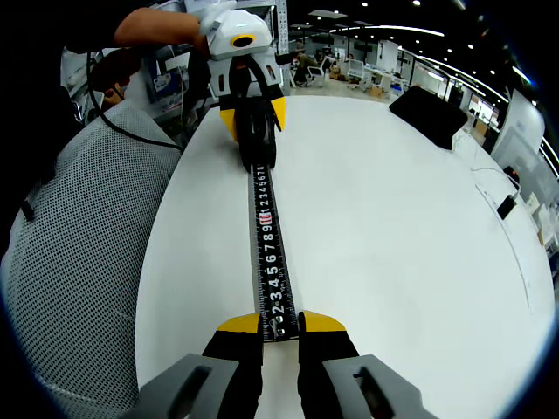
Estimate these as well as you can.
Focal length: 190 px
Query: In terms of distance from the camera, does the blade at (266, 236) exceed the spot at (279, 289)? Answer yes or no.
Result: yes
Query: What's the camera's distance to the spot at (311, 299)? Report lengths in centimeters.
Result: It's about 13.3 centimeters away.
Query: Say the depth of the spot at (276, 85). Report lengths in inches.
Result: Estimated at 7.7 inches.
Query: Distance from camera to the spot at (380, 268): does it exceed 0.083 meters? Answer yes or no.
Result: yes
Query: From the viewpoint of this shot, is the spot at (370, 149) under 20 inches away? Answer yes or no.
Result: yes
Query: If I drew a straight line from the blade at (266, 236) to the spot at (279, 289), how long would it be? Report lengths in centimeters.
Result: Close to 4.9 centimeters.
